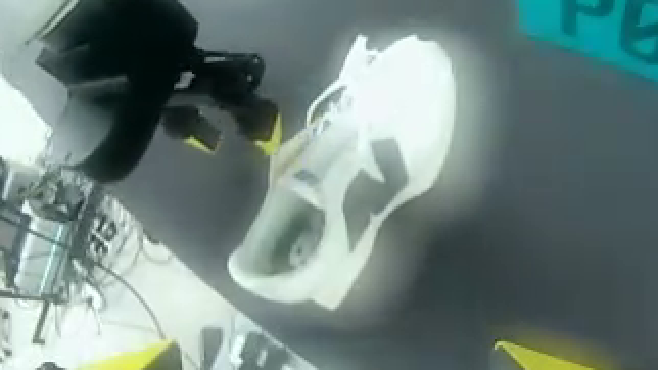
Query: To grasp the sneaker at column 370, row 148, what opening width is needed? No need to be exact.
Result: 12 cm
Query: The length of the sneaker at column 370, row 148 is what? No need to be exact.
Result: 28 cm
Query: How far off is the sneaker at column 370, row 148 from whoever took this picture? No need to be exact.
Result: 37 cm
